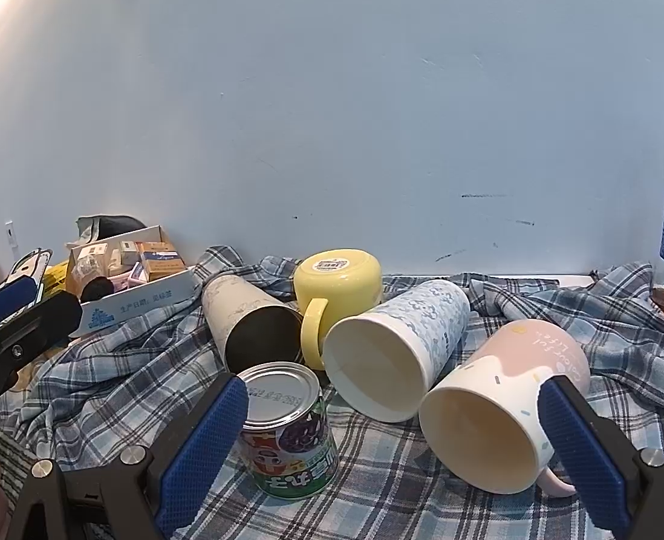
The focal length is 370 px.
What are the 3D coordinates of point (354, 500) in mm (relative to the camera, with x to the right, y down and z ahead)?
(9, 148, 206)

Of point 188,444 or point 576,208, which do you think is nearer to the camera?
point 188,444

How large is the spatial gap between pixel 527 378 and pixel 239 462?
0.211m

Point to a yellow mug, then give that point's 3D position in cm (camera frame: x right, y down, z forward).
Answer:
(340,283), at (0.8, 1.2, 32.5)

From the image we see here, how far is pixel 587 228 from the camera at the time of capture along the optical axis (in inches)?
16.47

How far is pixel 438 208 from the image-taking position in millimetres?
481

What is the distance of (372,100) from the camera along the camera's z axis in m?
0.456

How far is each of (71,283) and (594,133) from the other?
756 millimetres

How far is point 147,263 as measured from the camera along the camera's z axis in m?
0.461

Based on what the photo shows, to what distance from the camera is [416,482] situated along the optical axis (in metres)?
0.209

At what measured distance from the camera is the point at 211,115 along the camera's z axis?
1.764ft

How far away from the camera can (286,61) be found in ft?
1.543

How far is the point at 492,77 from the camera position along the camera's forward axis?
1.287ft

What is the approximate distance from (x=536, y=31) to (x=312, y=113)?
32.5 centimetres

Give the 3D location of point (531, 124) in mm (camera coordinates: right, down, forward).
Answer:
(248, -189, 398)

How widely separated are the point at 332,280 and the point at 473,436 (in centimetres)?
18.0

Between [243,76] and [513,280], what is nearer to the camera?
[513,280]

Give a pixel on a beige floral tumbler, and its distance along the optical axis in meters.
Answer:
(251, 320), 0.323 meters

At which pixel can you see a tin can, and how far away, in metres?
(288, 427), 0.194 metres
